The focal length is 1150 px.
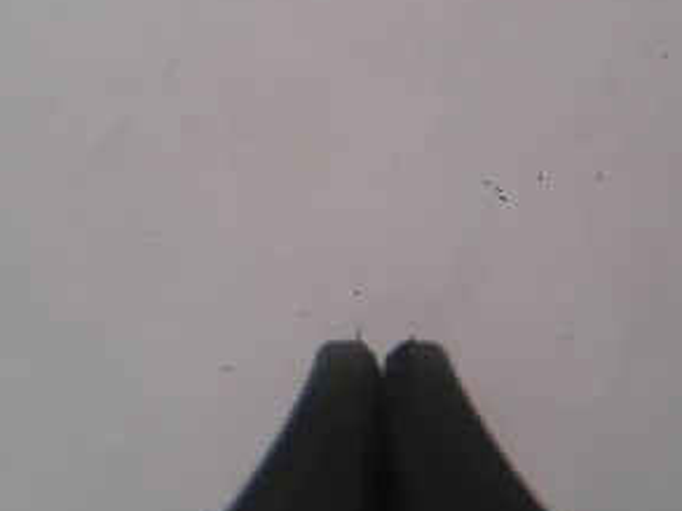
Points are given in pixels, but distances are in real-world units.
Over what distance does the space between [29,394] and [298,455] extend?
19.5 cm

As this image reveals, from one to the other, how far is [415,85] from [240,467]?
14.2cm

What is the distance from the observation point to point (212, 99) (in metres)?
0.342

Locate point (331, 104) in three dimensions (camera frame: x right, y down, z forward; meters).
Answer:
(-0.003, -0.046, 0.350)

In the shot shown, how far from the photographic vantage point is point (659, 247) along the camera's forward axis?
0.340 meters

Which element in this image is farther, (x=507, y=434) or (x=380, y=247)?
(x=380, y=247)

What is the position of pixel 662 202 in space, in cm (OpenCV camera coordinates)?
(9.8, -1.6, 35.1)

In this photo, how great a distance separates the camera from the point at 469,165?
0.345 m

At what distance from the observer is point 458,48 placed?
376 mm

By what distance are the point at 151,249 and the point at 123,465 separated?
6.0 cm

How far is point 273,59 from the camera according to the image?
1.171 ft

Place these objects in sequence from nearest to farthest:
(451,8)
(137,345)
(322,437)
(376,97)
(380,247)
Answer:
(322,437) → (137,345) → (380,247) → (376,97) → (451,8)

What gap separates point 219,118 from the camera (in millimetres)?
338

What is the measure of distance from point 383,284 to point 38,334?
0.089 metres

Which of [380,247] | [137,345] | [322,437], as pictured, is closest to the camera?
[322,437]

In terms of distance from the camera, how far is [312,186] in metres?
0.329

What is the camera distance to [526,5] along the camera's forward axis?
0.396m

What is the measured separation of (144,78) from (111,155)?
0.032 meters

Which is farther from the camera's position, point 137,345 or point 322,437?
point 137,345

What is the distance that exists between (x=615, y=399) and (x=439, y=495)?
0.227 meters

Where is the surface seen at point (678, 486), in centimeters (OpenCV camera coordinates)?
(8.4, 5.6, 29.4)

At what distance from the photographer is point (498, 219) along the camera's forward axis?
33.5 cm

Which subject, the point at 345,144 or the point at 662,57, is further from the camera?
the point at 662,57
